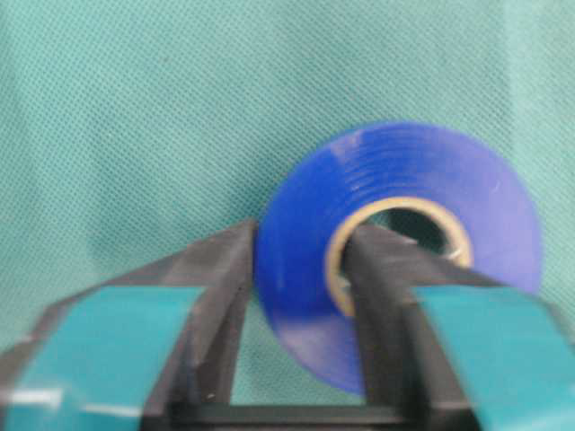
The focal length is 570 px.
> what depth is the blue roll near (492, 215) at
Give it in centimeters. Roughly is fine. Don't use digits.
fourteen centimetres
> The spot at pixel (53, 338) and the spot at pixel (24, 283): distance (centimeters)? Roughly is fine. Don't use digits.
nine centimetres
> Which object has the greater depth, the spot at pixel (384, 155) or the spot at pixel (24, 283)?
the spot at pixel (24, 283)
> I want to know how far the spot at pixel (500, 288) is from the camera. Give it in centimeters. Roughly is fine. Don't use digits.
ten centimetres
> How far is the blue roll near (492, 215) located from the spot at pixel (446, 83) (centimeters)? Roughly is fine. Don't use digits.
four centimetres
